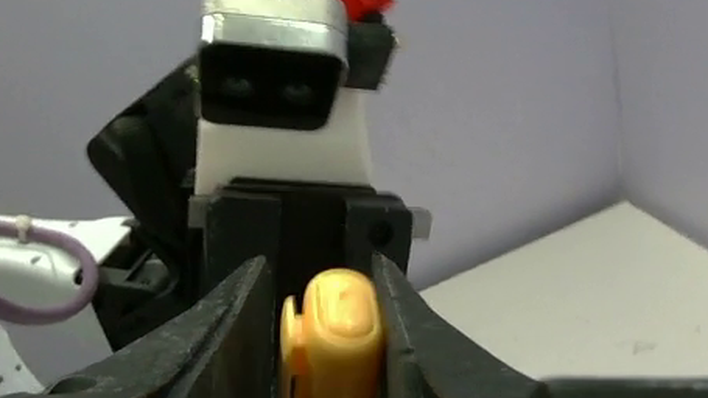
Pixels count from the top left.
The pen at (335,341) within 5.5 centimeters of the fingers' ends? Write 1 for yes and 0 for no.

1

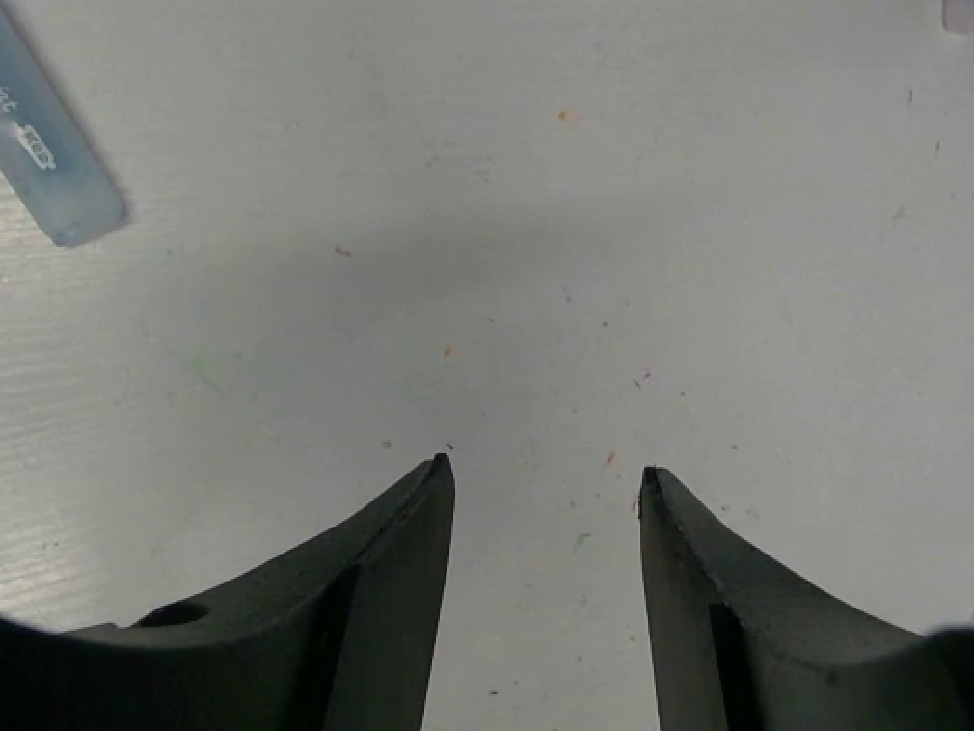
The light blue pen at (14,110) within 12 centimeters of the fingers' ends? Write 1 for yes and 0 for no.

0

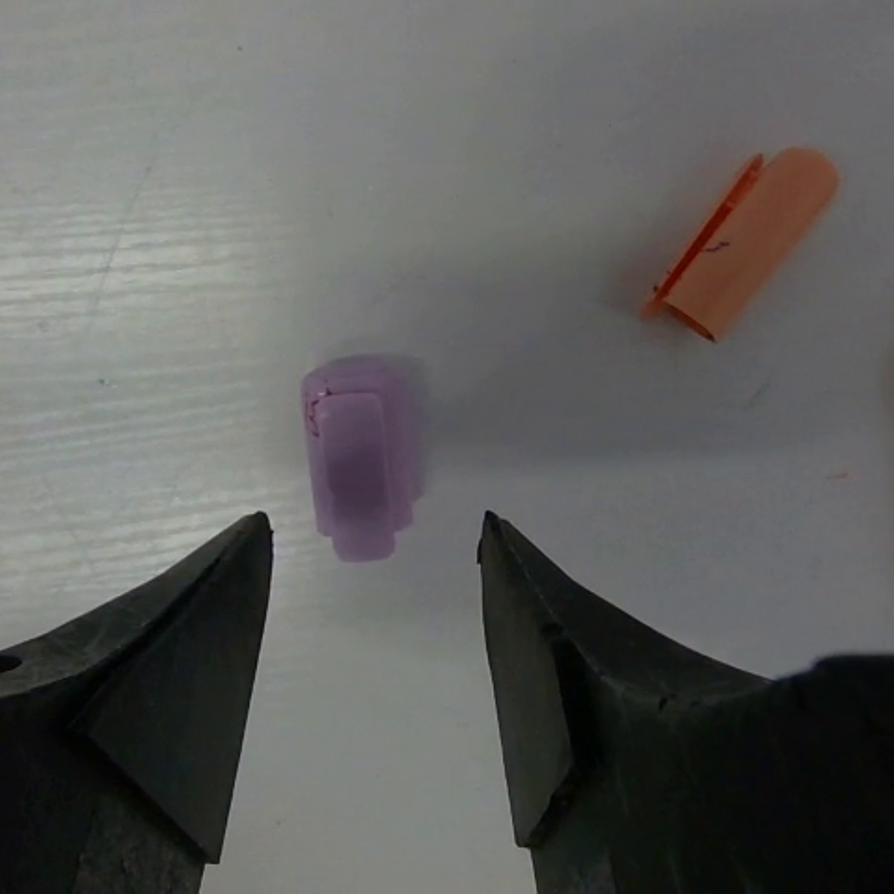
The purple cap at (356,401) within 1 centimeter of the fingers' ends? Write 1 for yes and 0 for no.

0

